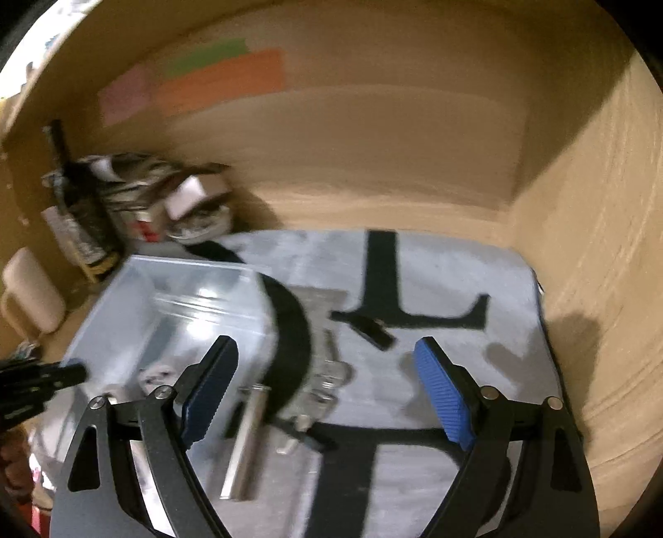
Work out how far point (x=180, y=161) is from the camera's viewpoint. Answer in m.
0.35
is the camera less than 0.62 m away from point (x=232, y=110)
Yes.
